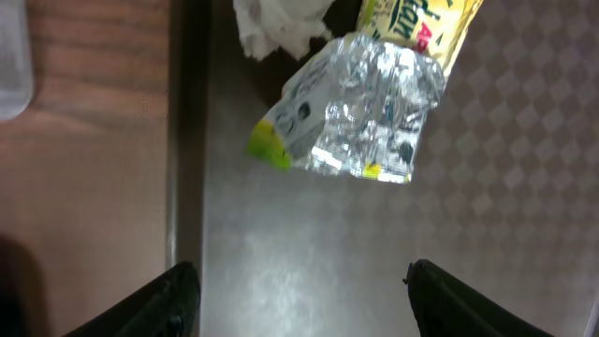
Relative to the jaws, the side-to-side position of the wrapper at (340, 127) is 1.6 cm to the right.
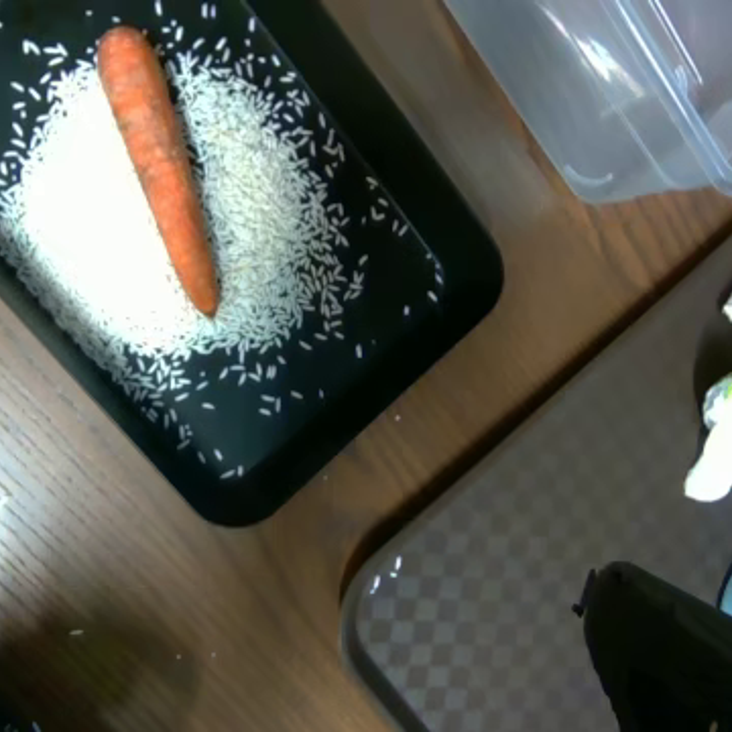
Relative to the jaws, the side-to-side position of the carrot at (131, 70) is 6.2 cm to the left.
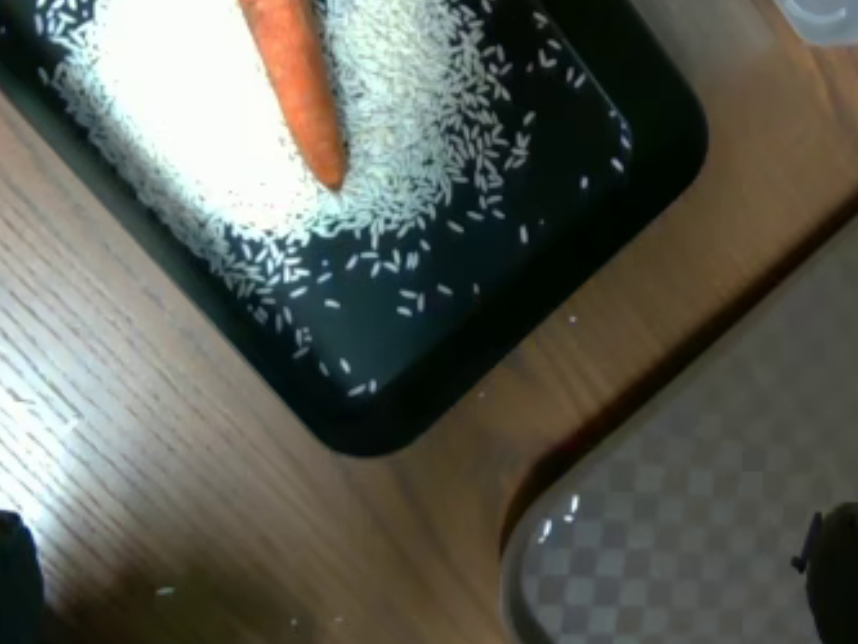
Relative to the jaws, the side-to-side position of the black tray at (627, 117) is 8.5 cm to the right.
